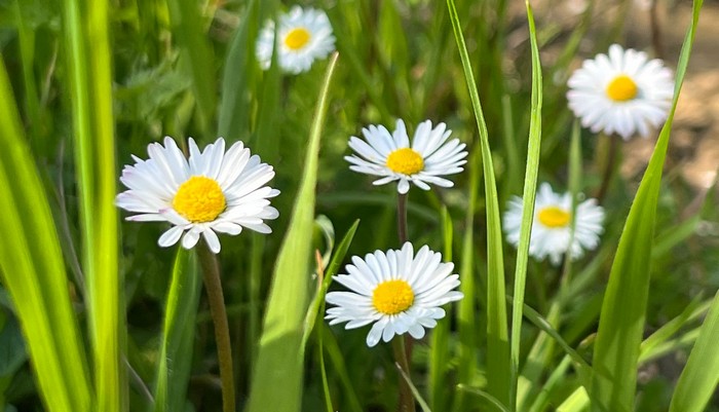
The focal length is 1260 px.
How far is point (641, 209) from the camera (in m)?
0.196
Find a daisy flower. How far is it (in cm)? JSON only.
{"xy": [199, 192], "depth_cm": 19.1}
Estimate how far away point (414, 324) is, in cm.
19.8
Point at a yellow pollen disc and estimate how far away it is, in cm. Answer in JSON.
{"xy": [199, 199], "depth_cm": 19.0}
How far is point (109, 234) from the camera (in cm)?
18.1
